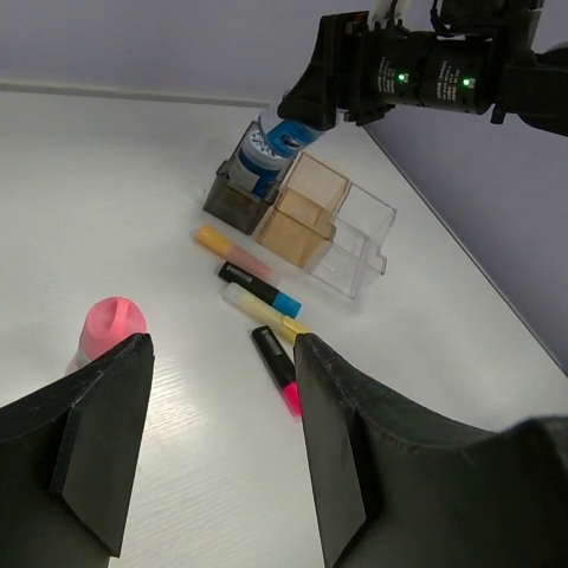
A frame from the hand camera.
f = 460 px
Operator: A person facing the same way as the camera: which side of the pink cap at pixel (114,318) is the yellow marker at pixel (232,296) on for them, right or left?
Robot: Right
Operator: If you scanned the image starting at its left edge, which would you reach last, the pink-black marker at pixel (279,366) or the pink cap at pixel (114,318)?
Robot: The pink-black marker
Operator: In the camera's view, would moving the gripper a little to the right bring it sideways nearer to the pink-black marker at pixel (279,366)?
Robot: Yes
